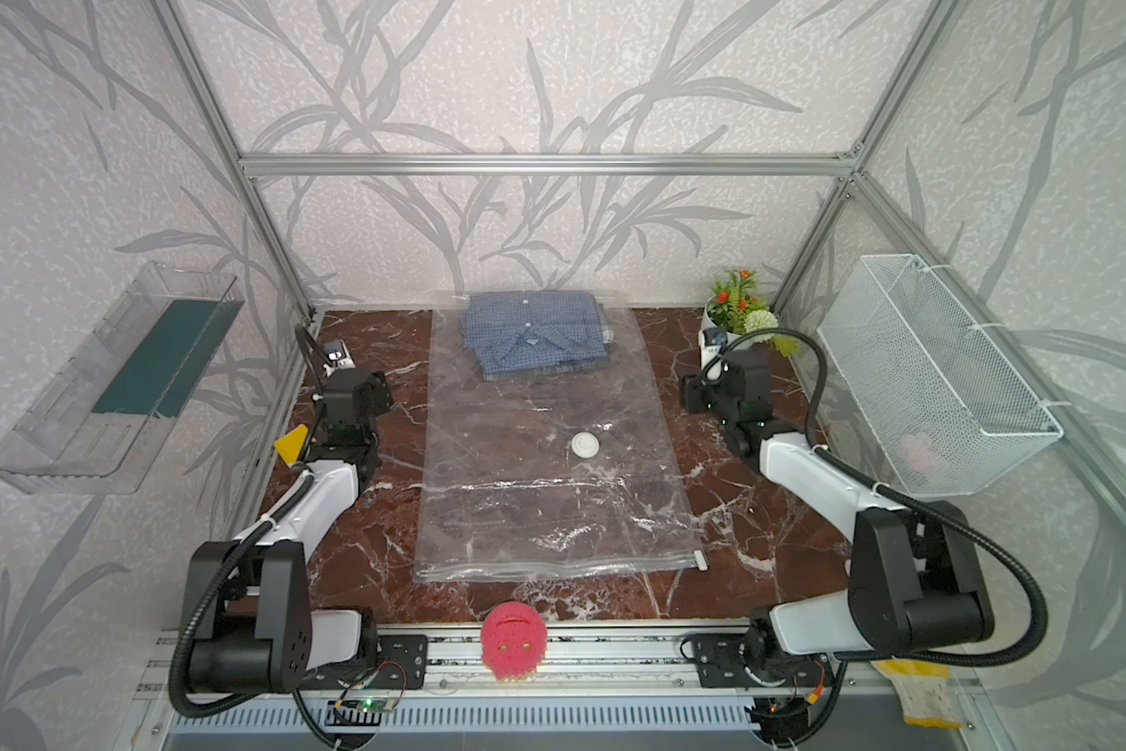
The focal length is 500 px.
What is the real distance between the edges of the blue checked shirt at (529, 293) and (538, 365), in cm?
19.9
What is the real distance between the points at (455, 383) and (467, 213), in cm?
37.0
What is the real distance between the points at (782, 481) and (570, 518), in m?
0.387
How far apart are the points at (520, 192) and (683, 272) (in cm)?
44.9
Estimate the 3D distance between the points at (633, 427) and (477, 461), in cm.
32.3
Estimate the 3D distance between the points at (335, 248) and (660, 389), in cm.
79.6
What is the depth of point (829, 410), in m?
1.089
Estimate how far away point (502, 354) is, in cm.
108.6
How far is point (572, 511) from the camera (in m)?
0.902
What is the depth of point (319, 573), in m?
0.837
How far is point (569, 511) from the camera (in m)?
0.903
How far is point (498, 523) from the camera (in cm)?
88.8
